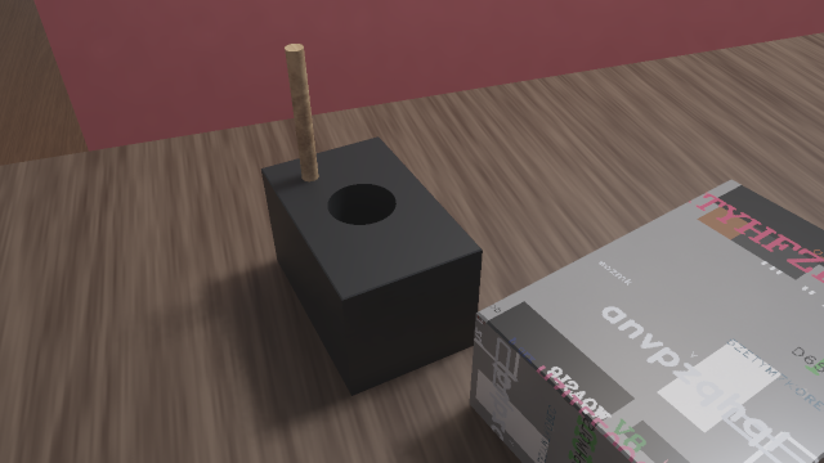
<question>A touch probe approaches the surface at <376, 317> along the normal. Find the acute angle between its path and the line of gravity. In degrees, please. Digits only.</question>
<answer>90</answer>
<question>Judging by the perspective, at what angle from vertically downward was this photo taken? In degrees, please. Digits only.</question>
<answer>51</answer>
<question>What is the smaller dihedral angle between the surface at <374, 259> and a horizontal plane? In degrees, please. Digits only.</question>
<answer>0</answer>
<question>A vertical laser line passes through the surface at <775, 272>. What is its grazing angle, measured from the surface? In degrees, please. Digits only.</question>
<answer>90</answer>
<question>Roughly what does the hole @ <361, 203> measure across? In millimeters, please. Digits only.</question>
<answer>29</answer>
